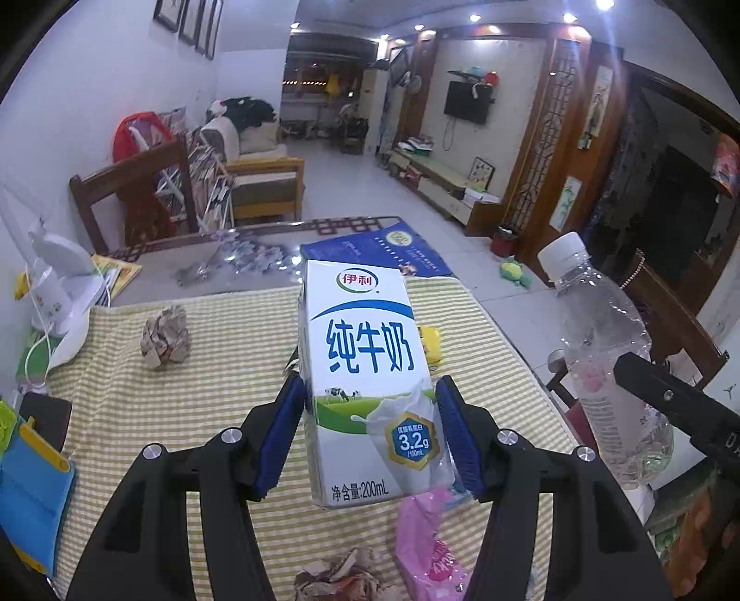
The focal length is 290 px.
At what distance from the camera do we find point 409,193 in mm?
3148

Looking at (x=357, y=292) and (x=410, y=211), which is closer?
(x=357, y=292)

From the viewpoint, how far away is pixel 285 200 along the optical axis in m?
1.86

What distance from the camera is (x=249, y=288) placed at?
0.44 m

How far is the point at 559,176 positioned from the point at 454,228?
1.16 meters

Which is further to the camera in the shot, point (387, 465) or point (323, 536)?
point (323, 536)

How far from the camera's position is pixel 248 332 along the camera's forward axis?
37.2cm

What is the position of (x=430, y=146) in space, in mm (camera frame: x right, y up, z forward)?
(791, 2152, 3210)

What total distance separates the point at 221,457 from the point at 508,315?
6.315ft

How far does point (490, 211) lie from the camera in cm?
239.2

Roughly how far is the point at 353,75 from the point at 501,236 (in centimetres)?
471.6

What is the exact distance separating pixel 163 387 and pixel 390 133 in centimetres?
475.5

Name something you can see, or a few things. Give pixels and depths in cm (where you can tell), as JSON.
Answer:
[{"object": "wall television", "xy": [466, 103], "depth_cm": 236.7}, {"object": "sofa", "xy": [259, 157]}, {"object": "checked-cloth counter", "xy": [194, 416], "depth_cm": 26.7}, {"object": "milk carton", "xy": [366, 370], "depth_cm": 11.0}]

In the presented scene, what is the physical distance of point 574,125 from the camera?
139.9 cm

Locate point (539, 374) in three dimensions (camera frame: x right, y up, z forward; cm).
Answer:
(96.2, -35.6, 139.1)

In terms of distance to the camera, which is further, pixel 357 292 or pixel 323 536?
pixel 323 536

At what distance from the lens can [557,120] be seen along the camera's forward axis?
1532mm

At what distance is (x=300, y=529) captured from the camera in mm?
206
